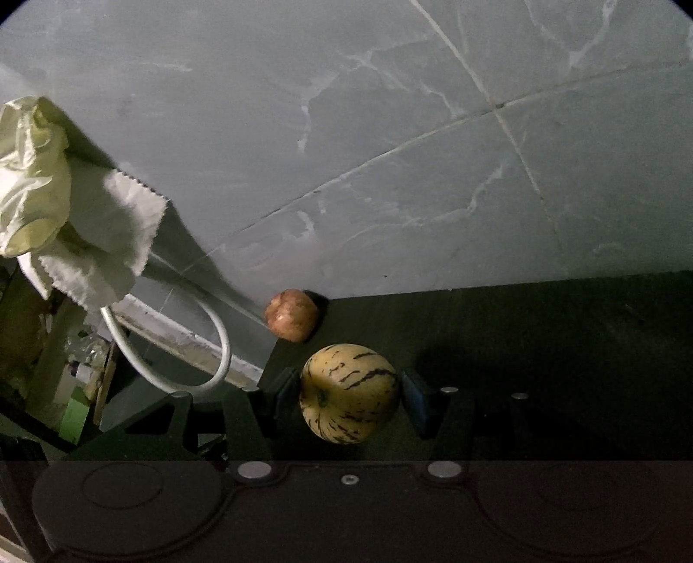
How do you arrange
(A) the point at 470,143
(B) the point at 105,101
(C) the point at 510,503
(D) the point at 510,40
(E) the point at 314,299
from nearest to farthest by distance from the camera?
(C) the point at 510,503, (D) the point at 510,40, (A) the point at 470,143, (B) the point at 105,101, (E) the point at 314,299

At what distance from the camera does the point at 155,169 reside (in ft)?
0.928

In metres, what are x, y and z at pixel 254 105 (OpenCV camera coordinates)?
(-0.062, -0.126, 0.178)

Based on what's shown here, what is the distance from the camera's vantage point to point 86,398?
1.302 m

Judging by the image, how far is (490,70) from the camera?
4.37 inches

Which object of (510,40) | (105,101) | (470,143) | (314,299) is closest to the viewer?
(510,40)

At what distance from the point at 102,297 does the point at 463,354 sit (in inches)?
16.58

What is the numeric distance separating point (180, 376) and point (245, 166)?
3.000 ft

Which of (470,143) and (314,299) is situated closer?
(470,143)

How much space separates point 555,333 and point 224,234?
0.358 meters

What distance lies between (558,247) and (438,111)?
125 mm

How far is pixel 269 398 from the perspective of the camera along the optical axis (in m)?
0.104

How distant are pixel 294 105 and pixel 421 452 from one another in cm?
25.4

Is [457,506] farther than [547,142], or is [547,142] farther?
[547,142]

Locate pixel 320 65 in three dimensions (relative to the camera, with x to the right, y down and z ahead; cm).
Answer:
(-1.5, -12.4, 14.0)

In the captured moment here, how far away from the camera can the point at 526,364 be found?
201 millimetres

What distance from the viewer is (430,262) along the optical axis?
0.889ft

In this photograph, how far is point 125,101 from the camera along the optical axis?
0.195 metres

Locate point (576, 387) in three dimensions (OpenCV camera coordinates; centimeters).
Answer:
(14.6, 5.8, 16.5)

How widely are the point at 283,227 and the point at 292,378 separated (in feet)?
0.669

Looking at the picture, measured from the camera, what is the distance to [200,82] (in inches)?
6.60

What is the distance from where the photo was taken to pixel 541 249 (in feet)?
0.656

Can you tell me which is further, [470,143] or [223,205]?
[223,205]
